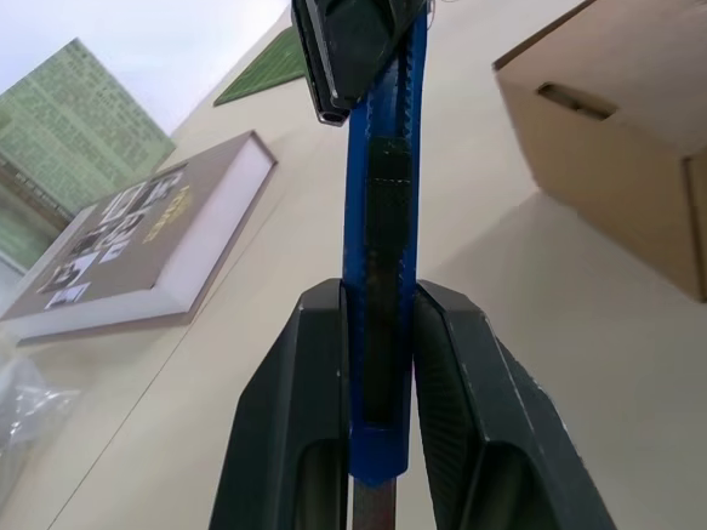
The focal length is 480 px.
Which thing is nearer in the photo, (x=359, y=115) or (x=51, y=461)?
(x=359, y=115)

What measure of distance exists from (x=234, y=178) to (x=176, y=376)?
167 mm

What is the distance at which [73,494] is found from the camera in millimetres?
248

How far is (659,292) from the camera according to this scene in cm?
15.8

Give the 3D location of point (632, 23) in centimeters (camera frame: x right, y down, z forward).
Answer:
(9.3, -8.1, 16.0)

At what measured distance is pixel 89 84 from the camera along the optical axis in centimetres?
55.2

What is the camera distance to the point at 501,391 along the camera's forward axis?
6.4cm

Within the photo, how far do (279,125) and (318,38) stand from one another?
15.99 inches

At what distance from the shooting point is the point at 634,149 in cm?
13.3

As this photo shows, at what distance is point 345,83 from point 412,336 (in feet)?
0.159

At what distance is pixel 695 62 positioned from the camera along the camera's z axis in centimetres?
13.4

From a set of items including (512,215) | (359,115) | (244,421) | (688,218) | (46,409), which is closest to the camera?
(244,421)

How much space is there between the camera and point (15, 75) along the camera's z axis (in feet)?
1.813

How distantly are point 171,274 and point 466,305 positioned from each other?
0.267 m

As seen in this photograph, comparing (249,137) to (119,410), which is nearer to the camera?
(119,410)

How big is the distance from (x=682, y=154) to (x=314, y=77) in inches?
3.58

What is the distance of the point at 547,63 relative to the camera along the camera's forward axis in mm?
171

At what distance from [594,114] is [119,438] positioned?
0.899ft

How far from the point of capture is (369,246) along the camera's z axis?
0.290 ft

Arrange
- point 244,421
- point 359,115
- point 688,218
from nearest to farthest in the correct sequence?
point 244,421 < point 359,115 < point 688,218

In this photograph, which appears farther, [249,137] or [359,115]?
[249,137]

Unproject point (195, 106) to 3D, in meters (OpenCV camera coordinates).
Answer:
(-0.242, -0.243, 0.722)

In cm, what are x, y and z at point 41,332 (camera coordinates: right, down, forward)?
(-26.6, 5.8, 39.7)
